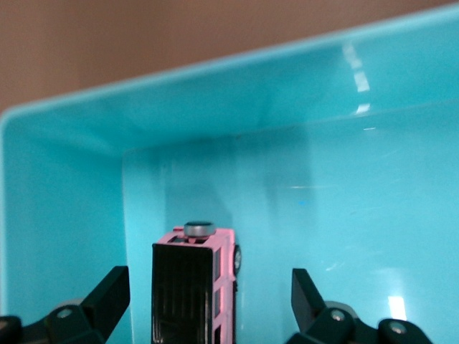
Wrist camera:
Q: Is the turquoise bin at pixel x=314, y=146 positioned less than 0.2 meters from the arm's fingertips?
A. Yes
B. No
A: A
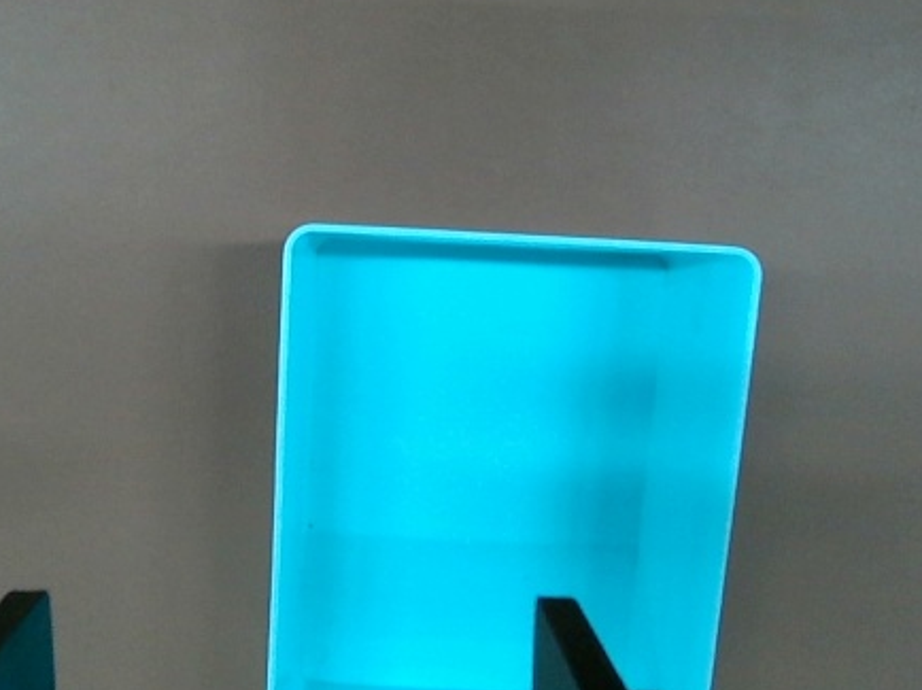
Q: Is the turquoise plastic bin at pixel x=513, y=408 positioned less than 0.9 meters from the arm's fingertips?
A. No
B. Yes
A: B
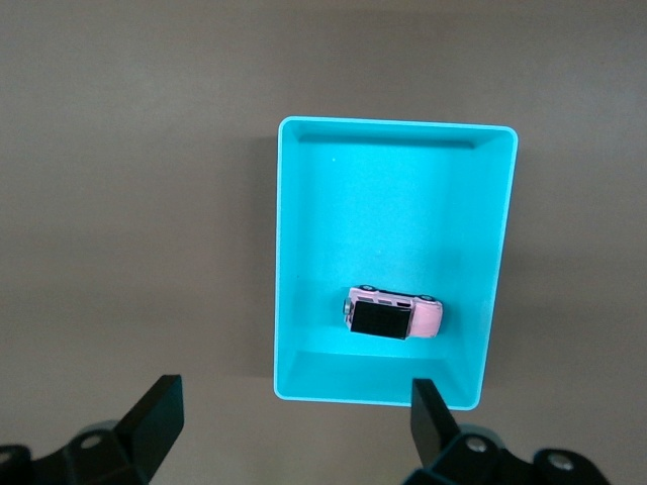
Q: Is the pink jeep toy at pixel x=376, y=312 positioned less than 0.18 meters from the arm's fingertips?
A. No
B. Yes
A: A
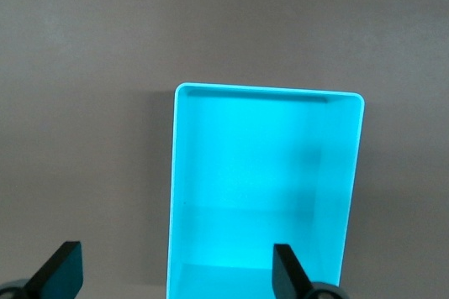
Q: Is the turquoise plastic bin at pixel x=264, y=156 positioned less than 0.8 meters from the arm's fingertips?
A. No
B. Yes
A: B
